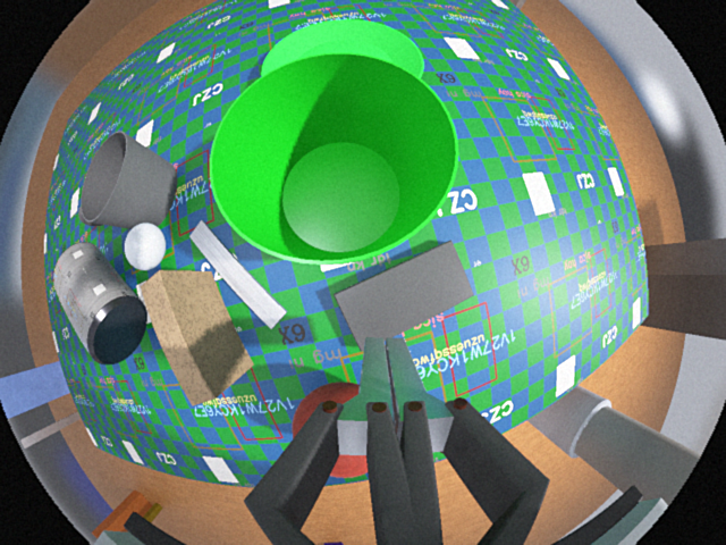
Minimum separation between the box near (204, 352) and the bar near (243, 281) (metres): 0.006
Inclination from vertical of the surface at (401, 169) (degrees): 13
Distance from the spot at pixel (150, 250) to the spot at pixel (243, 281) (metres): 0.086
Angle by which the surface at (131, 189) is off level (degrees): 89
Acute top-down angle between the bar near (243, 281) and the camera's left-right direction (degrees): 43
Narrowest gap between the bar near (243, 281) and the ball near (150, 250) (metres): 0.026
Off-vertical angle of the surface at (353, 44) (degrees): 88
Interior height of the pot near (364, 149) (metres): 0.078
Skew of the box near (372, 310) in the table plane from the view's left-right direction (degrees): 25
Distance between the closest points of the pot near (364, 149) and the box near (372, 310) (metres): 0.017
